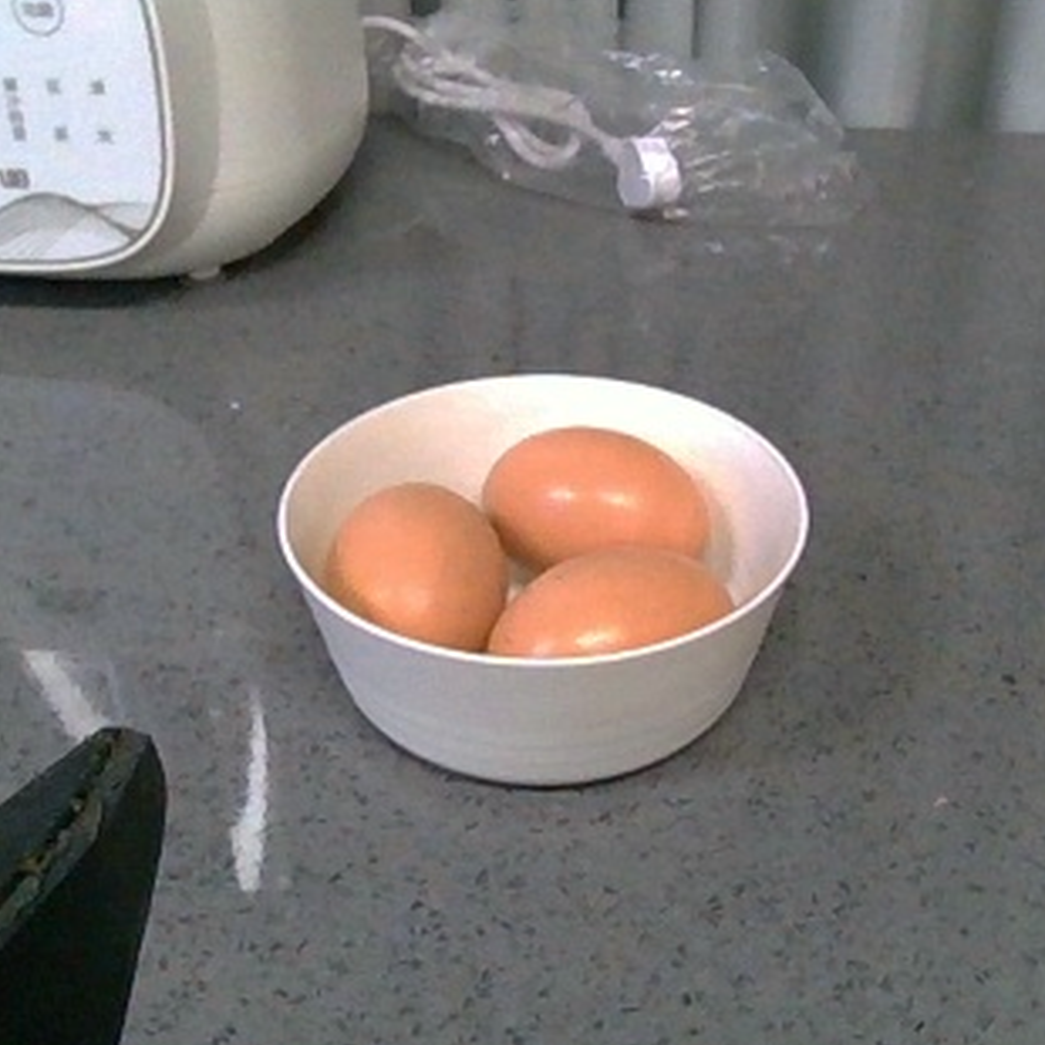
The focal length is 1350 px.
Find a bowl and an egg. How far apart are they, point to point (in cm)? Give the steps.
Bowl: at (507, 719), depth ≈ 26.8 cm
Egg: at (605, 601), depth ≈ 27.6 cm
Gap in the image plane ≈ 3.0 cm
Depth gap = 27.6 − 26.8 = 0.8 cm
Straight-line distance = √(gap in the image plane² + depth gap²) = √(3.0² + 0.8²) = 3.1 cm
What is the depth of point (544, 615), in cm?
27.7
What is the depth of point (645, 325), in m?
0.496
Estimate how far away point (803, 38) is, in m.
0.719
